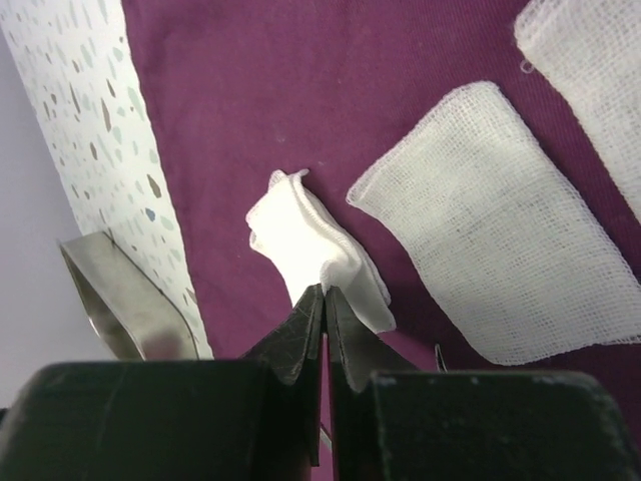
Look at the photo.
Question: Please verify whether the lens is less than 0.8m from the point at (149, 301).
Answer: yes

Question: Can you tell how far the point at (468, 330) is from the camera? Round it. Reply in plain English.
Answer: The point at (468, 330) has a depth from the camera of 0.12m.

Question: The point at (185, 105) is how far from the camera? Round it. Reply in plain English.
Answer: From the lens, the point at (185, 105) is about 0.19m away.

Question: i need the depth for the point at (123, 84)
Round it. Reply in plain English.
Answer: The z-distance from the camera to the point at (123, 84) is 0.25m.

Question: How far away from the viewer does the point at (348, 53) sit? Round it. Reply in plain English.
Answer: From the lens, the point at (348, 53) is about 0.11m away.

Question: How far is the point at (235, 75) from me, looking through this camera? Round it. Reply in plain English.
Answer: In camera coordinates, the point at (235, 75) has a depth of 0.15m.

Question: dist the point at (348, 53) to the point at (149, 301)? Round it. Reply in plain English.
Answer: The real-world distance between the point at (348, 53) and the point at (149, 301) is approximately 0.32m.

